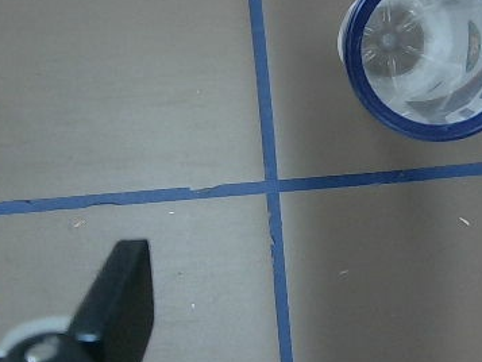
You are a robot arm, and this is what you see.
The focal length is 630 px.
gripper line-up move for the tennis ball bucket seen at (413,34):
3 in right, 1 in up
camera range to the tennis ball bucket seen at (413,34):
18 in
